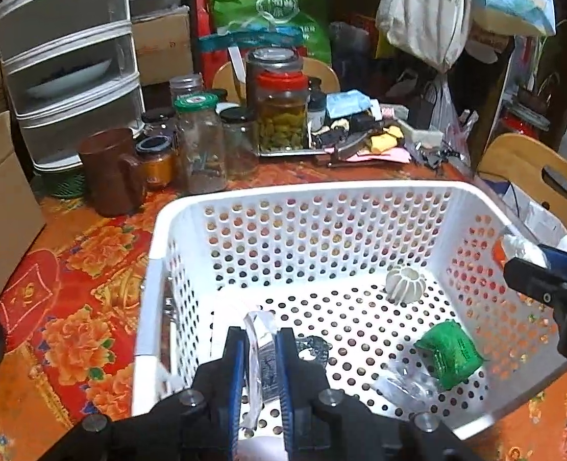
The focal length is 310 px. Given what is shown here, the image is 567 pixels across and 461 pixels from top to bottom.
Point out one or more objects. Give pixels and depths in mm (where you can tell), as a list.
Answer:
- green packet [448,354]: 250 mm
- brown mug [112,172]: 382 mm
- flat white printed packet [262,361]
- white perforated basket [318,193]: 266 mm

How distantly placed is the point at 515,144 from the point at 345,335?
673 millimetres

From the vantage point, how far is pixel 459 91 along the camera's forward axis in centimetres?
78.0

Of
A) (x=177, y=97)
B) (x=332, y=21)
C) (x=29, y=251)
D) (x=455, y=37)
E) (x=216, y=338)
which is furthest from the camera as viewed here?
(x=332, y=21)

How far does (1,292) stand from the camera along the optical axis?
0.958ft

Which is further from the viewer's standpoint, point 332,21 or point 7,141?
point 332,21

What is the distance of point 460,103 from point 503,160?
10.36 inches

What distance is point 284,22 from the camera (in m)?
0.822

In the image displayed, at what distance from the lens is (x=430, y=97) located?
775 millimetres

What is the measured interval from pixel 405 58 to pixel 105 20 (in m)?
0.862

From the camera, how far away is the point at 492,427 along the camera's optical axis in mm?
209

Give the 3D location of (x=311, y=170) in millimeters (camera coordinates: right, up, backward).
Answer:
(47, 102, -532)

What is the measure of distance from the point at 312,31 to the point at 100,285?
94.0 cm

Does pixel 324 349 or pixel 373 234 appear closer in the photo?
pixel 324 349

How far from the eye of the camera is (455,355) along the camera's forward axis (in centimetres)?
24.9

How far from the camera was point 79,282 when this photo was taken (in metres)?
0.325

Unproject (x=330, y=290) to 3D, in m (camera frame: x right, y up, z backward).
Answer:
(0.050, -0.062, -0.324)

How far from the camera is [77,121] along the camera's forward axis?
392mm
